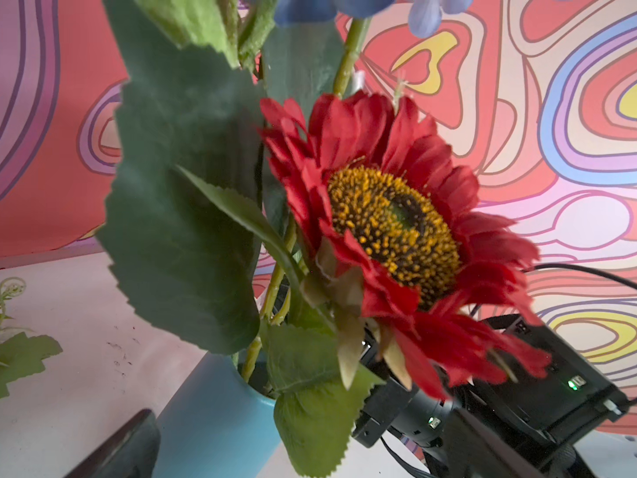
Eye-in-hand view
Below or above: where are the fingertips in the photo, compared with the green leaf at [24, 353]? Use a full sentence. The fingertips appear below the green leaf at [24, 353] in the photo.
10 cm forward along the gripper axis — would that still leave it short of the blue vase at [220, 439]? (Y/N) N
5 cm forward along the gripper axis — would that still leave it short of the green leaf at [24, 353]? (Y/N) Y
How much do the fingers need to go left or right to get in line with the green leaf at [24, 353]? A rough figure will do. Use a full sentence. The lateral offset of the green leaf at [24, 353] from the gripper fingertips is 8 in to the left.
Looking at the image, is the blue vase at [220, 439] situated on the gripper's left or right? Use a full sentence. To grasp the blue vase at [220, 439], the jaws have to slide left.
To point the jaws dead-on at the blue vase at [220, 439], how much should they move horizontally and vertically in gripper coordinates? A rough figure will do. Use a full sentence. It's 2 in to the left and 4 in down in the gripper's frame.
